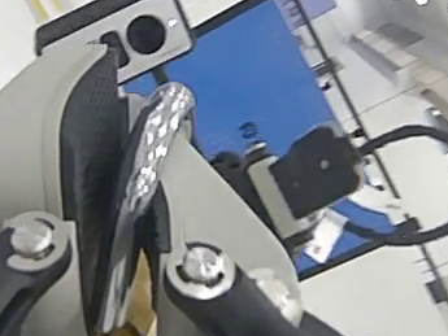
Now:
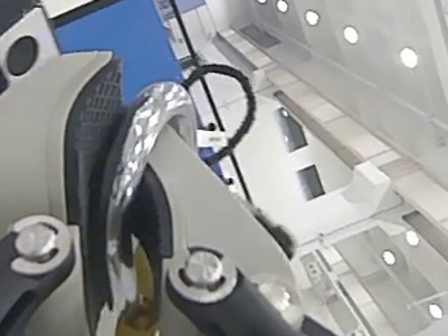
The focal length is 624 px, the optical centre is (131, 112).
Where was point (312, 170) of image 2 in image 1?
out of view
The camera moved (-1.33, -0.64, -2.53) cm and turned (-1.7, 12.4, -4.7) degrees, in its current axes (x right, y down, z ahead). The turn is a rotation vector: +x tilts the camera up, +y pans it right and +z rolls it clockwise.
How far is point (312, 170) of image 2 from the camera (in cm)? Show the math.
Same point in image 1: out of view, so can't triangulate
Depth by eye ~ 802.4 cm
